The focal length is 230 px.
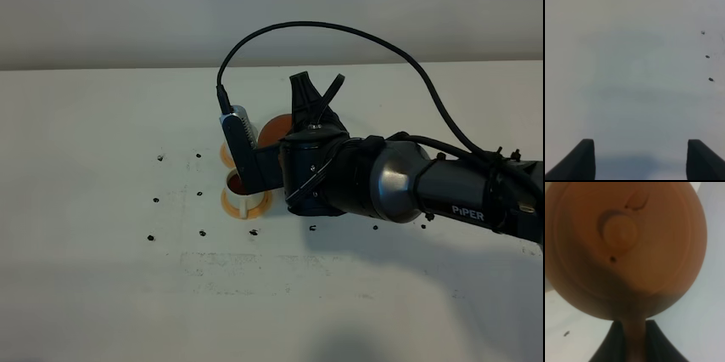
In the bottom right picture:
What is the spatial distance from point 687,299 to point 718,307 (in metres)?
0.059

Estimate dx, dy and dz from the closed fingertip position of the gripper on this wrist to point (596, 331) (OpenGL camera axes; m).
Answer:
(-0.056, -0.061, -0.230)

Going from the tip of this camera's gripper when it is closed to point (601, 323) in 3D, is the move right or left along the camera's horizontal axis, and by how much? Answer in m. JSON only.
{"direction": "left", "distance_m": 0.048}

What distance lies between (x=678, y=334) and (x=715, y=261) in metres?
0.175

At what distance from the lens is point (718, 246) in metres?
0.422

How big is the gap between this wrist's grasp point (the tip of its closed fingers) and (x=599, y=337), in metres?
0.265

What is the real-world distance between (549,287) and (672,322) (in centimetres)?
32.5

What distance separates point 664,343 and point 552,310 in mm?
190

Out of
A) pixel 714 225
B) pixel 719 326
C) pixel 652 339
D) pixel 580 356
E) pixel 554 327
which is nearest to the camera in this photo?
pixel 652 339

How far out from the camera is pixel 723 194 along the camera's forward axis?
1.281 feet

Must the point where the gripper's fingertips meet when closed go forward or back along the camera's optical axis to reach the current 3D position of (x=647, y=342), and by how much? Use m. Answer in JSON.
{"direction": "back", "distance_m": 0.021}

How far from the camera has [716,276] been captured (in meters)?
0.441

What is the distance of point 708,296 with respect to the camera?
45.7 cm

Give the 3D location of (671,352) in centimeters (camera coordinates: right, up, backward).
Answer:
(1.3, -3.0, -8.5)

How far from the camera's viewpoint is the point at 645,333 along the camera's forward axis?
0.103m

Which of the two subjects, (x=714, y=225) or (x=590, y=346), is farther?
(x=714, y=225)

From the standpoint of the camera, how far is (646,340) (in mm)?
101

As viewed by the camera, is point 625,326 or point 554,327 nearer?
point 625,326

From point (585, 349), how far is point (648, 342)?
0.283 metres

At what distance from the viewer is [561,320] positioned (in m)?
0.271

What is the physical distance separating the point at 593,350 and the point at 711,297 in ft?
0.807

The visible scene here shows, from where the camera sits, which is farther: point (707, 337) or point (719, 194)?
point (707, 337)

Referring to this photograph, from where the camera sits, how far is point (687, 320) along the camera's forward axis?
482 millimetres

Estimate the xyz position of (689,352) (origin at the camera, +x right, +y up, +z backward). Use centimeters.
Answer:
(11.7, -17.4, -50.3)

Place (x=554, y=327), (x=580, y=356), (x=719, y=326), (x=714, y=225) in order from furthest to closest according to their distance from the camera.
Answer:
(x=719, y=326) > (x=714, y=225) > (x=580, y=356) > (x=554, y=327)

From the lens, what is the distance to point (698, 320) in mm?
477

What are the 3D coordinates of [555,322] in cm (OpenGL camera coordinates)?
(-9.3, -5.9, -26.5)
